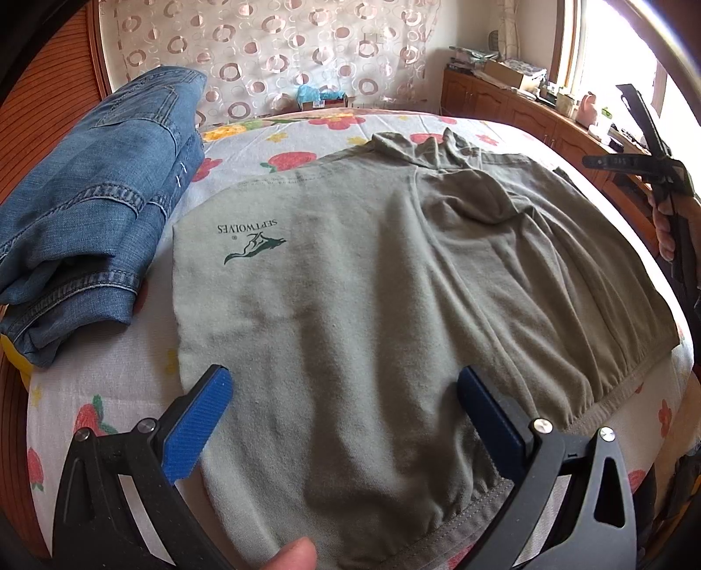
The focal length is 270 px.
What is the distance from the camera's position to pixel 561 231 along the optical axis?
0.499 ft

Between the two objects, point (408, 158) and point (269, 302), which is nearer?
point (269, 302)

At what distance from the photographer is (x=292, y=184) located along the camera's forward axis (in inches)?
7.35

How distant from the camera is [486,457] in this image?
8.2 cm

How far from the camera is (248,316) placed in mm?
125

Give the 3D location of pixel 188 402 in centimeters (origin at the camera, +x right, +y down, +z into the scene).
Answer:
(-5.3, 3.6, 7.6)

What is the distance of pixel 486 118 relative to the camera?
1.254 metres

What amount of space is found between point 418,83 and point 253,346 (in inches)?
81.96

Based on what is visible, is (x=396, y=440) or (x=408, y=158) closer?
(x=396, y=440)

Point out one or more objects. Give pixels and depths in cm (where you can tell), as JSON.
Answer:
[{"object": "grey-green pants", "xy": [350, 280], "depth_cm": 13.4}, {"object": "flowered sheet", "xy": [101, 394]}]

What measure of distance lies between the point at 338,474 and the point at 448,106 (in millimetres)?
2183

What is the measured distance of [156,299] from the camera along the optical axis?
132mm

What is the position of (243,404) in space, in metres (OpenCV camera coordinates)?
(-0.041, 0.045, 0.100)

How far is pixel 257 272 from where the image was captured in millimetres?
141

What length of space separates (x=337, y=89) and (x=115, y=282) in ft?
6.231

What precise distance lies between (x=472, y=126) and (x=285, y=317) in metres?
0.365

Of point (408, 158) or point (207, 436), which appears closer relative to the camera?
point (207, 436)

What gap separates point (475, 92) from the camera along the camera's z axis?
1226mm
